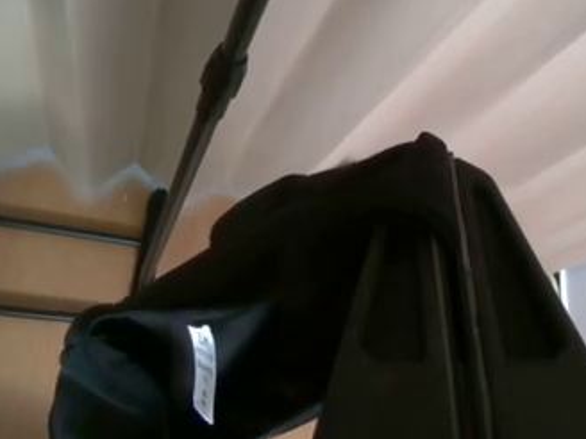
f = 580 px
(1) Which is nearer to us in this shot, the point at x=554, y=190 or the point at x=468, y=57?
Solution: The point at x=468, y=57
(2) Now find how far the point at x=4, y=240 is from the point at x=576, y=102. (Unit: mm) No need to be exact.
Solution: 1038 mm
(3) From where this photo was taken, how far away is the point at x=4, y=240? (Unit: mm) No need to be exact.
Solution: 1188 mm
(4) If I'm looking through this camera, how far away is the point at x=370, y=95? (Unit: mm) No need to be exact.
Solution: 817 mm
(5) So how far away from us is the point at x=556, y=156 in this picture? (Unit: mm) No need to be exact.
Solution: 927 mm
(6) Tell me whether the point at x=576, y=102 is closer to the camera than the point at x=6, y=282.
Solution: Yes
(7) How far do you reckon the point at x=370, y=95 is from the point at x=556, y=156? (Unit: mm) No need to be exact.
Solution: 359 mm
